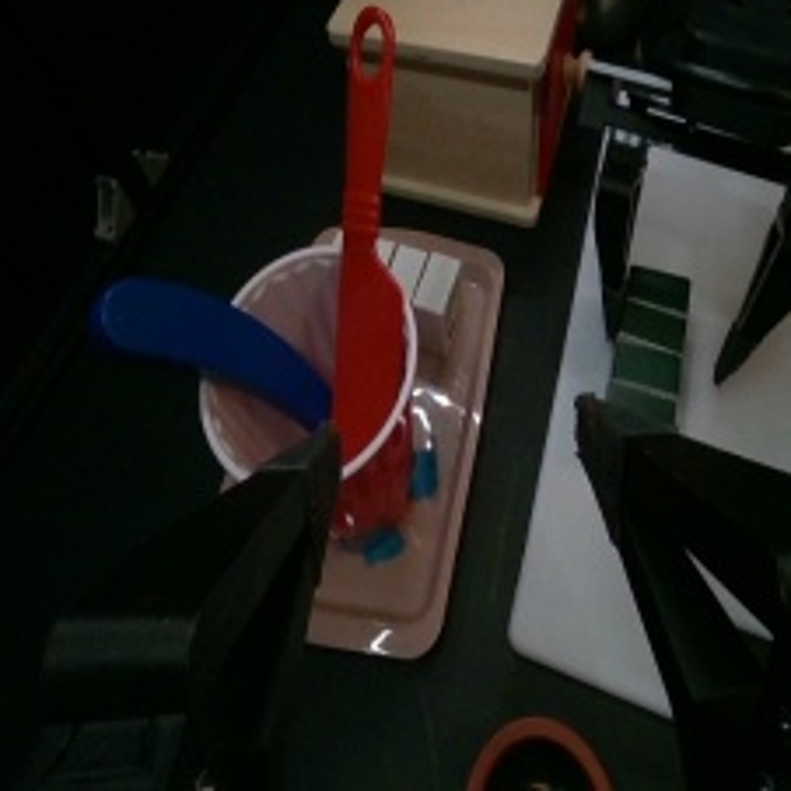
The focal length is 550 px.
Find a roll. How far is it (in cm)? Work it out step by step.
Position in the image: (656, 337)
Opposite edges: (617, 343), (679, 350)
Size in pixels = √((679 − 617)² + (350 − 343)²) = 62 px
Real size ≈ 3.5 cm
Distance = focal length × real size / size in pixels = 550 × 3.5 / 62 = 31.0 cm
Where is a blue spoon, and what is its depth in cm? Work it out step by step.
Position in the image: (204, 341)
Opposite edges: (100, 296), (327, 388)
Size in pixels = √((327 − 100)² + (388 − 296)²) = 245 px
Real size ≈ 11.0 cm
Distance = focal length × real size / size in pixels = 550 × 11.0 / 245 = 24.7 cm
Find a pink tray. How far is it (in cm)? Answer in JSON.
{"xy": [407, 561], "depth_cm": 31.4}
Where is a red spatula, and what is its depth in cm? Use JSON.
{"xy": [365, 211], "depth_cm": 25.5}
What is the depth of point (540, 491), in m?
0.33
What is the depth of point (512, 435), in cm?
34.7
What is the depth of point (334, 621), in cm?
30.0
